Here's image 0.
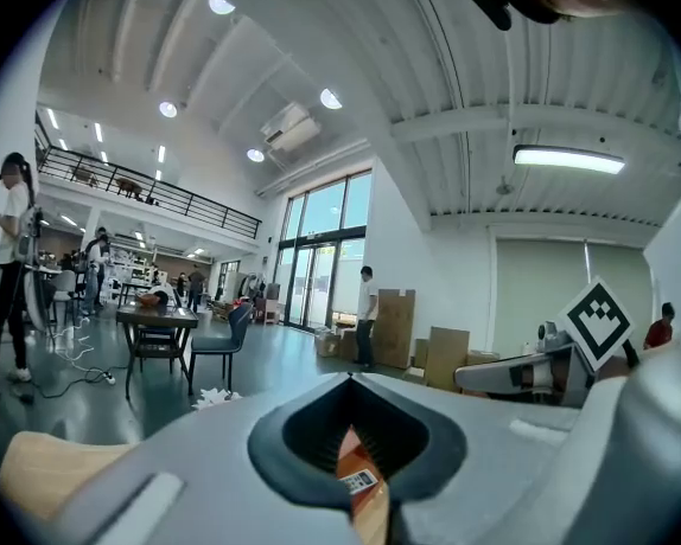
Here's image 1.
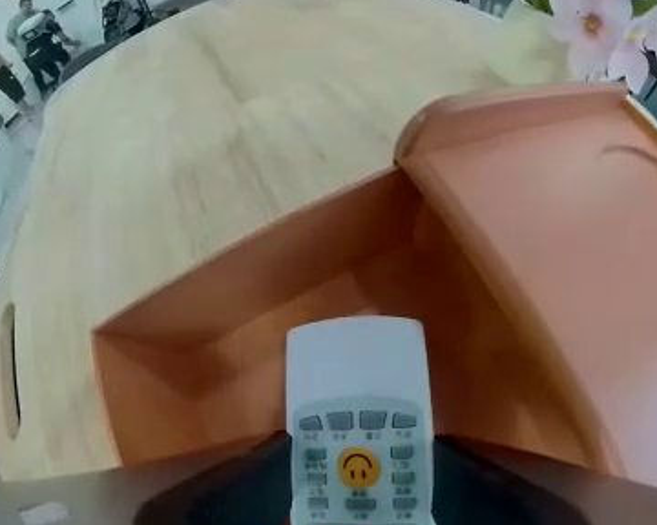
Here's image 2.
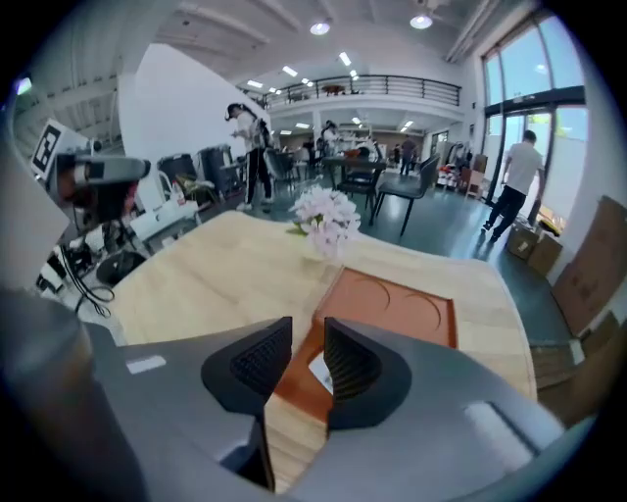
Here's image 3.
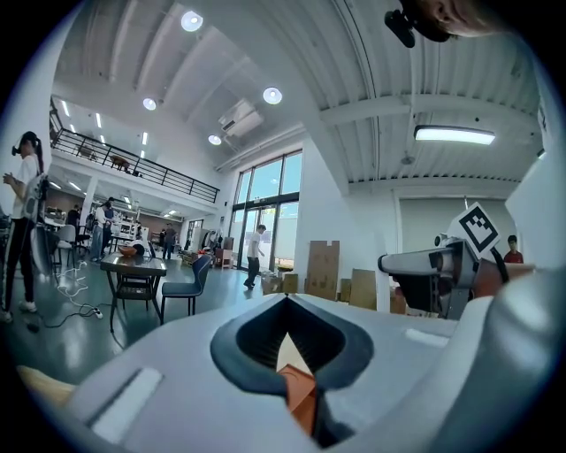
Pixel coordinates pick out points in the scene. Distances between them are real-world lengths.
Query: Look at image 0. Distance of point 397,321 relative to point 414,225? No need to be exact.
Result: Just about 1.7 metres.
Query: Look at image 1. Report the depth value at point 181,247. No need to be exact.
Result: Its depth is about 0.2 metres.
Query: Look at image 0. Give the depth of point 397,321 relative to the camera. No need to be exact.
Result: Maybe 2.7 metres.
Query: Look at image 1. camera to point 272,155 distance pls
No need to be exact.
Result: 0.2 metres.
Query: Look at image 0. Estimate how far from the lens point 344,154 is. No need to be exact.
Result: 4.1 metres.
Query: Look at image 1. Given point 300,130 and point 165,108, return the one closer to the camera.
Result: Looks like point 300,130.
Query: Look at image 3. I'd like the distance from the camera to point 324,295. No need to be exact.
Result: The camera is 2.4 metres from point 324,295.
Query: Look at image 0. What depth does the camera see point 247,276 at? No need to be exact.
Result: Estimated at 5.1 metres.
